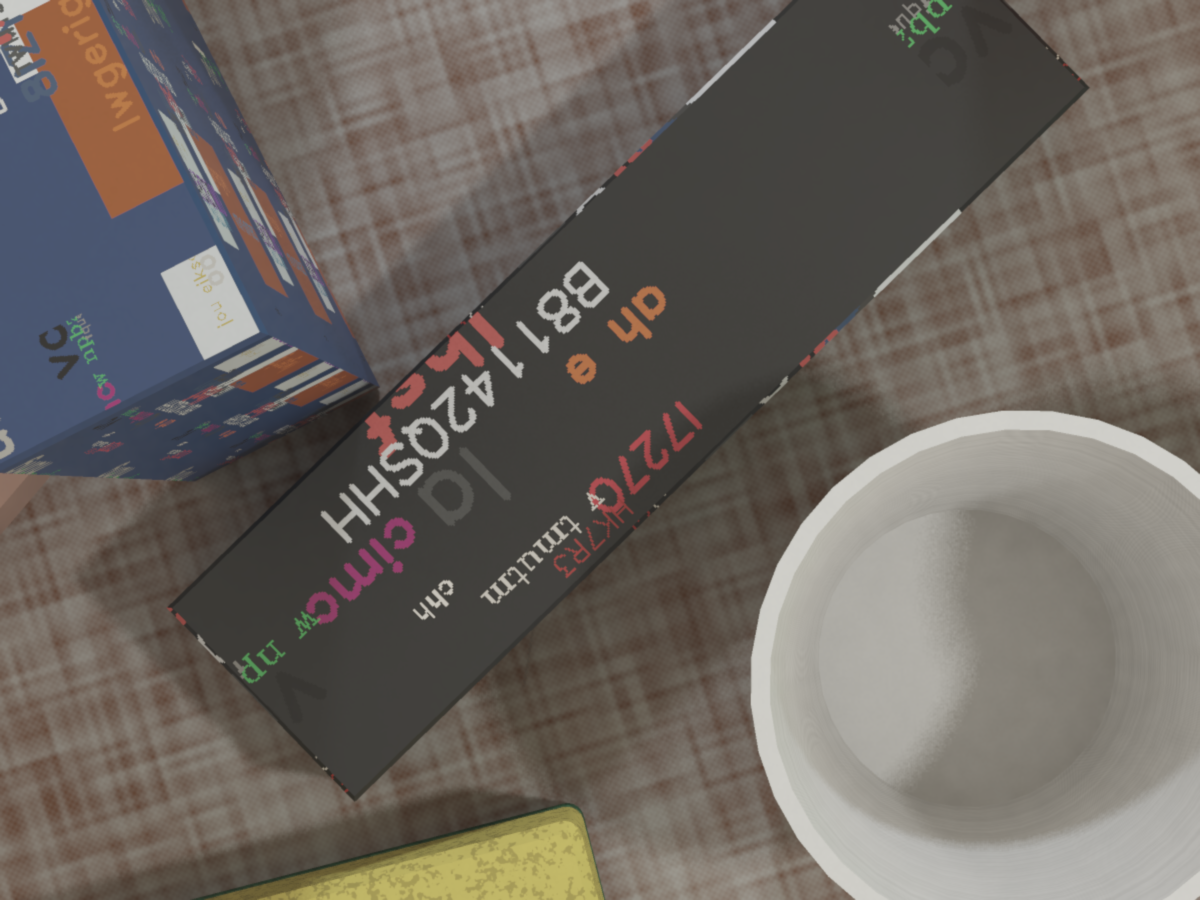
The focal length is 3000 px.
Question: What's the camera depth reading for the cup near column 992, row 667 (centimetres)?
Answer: I'd say 55.7 centimeters.

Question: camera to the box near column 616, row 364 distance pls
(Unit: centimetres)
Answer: It's about 52.8 centimeters away.

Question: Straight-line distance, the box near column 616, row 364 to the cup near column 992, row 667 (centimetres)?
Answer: Roughly 9.4 centimeters.

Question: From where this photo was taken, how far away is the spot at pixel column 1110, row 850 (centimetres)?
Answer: I'd say 50.9 centimeters.

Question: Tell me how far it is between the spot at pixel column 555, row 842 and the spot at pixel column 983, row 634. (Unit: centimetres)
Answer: It comes to 9.1 centimeters.

